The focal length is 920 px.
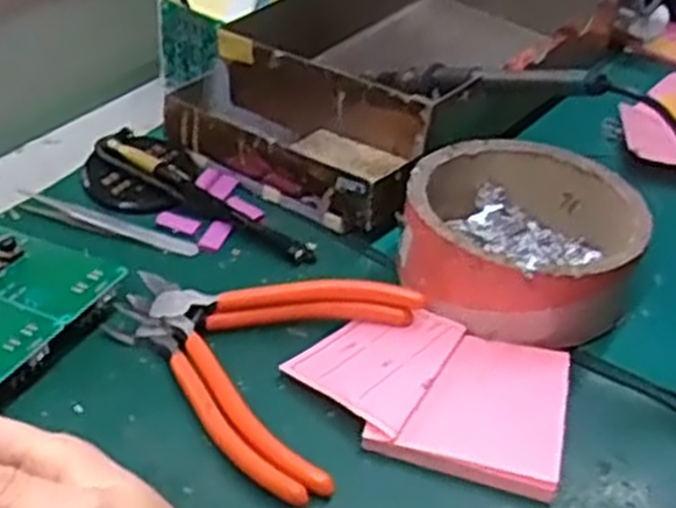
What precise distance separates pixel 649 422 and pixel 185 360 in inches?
8.76

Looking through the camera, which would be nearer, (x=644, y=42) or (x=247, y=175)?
(x=247, y=175)

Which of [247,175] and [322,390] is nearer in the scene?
[322,390]

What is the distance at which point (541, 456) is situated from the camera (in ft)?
1.339

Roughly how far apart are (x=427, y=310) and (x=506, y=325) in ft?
0.137

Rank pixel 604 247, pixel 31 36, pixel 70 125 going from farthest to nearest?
pixel 31 36 > pixel 70 125 > pixel 604 247

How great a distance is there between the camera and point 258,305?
46.2 centimetres

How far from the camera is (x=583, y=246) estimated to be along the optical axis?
522mm

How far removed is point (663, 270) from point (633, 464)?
15.3 cm

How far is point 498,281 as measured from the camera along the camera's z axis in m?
0.444

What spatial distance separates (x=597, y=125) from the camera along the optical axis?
0.648 m

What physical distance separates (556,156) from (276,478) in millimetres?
248

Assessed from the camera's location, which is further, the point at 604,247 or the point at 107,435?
the point at 604,247

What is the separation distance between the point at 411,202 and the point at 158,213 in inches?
5.97

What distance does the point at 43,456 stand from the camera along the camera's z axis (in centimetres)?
26.9

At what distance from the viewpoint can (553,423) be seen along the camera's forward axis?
16.62 inches

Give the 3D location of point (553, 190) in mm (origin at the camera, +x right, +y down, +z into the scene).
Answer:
(123, -36, 541)

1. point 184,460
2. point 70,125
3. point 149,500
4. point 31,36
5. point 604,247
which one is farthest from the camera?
point 31,36

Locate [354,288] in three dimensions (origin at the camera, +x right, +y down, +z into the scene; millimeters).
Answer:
(8, 17, 461)

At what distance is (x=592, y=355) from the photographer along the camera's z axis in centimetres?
47.5

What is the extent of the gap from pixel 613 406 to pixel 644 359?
0.038 meters

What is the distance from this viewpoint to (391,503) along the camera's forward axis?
39.3 cm

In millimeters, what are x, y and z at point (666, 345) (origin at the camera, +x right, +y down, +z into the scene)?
(167, 47, 484)
